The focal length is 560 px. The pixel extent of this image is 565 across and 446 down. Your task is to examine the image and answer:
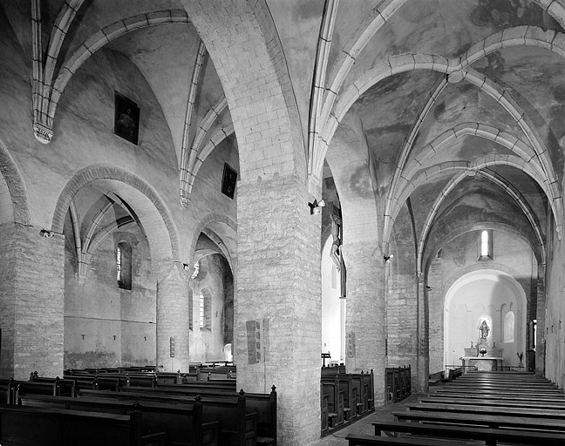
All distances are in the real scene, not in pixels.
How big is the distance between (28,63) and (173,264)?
7306 mm

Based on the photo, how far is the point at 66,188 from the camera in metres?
14.0

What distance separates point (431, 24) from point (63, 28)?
8.69 metres

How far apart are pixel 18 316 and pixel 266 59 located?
25.0 ft

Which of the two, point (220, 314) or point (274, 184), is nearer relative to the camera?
point (274, 184)

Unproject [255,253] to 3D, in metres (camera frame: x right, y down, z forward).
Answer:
(-0.51, 0.56, 10.45)

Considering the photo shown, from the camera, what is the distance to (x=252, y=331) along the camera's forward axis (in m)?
10.1

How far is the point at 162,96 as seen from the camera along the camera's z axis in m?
17.8

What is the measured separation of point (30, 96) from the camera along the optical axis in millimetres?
13312

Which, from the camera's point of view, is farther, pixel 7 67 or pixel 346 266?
pixel 346 266

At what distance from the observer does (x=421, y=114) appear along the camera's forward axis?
16.7 m

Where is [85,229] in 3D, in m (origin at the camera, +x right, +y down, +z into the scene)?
(-7.99, 0.26, 22.81)

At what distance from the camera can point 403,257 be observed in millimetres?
23656

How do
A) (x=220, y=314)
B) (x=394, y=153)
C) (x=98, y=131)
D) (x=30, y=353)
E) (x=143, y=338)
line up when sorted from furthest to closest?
(x=220, y=314), (x=143, y=338), (x=394, y=153), (x=98, y=131), (x=30, y=353)

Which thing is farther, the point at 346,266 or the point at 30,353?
the point at 346,266

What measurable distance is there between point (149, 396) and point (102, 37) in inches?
381

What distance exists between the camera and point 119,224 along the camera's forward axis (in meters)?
24.0

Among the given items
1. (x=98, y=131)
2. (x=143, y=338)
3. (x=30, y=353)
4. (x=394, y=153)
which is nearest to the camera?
(x=30, y=353)

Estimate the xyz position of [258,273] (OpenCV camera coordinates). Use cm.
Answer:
(-44, 93, 1034)

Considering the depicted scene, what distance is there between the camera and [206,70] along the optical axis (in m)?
16.9

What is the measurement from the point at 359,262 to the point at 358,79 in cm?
644

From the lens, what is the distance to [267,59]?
33.2ft

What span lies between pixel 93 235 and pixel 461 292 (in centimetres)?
2294
